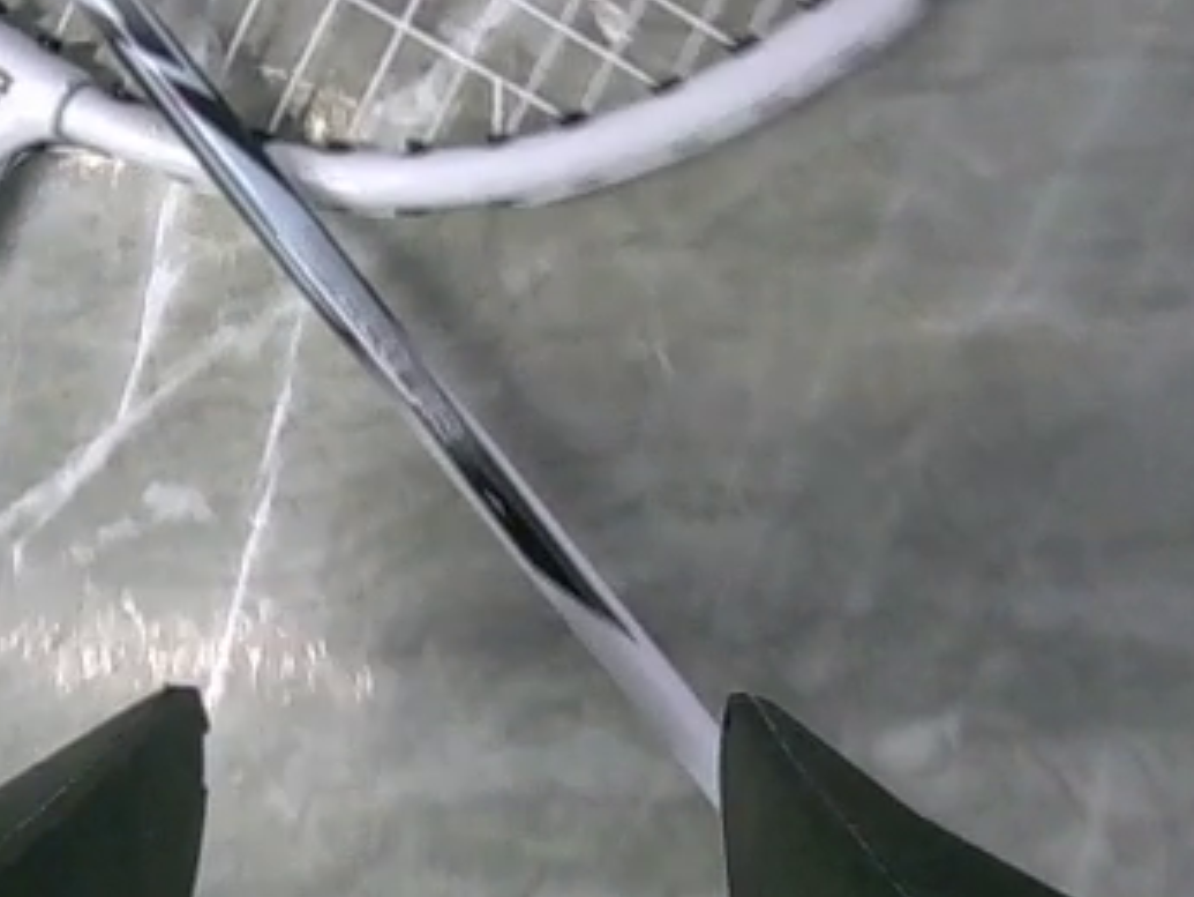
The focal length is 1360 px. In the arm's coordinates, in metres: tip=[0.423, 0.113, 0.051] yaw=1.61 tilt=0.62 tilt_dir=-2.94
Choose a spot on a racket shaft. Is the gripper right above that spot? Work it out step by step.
Racket shaft: at (513, 524)
Going straight down, the gripper lands at: (501, 624)
Offset right in the image ≈ 0.004 m
Offset up in the image ≈ 0.017 m
Image right, in the arm's axes = (cos(yaw), sin(yaw)) = (cos(1.61), sin(1.61)) = (-0.039, 0.999)
Image up, in the arm's axes = (-sin(yaw), cos(yaw)) = (-0.999, -0.039)
Move = offset right × image right + offset up × image up = 0.004 × (-0.039, 0.999) + 0.017 × (-0.999, -0.039) = (-0.017, 0.003) m
Goal = tip + move = (0.423, 0.113) + (-0.017, 0.003) = (0.406, 0.116) m
Length of the move = √((-0.017)² + 0.003²) = 0.017 m
Lined up (within 0.02 m)? 0.017 < 0.02, so yes
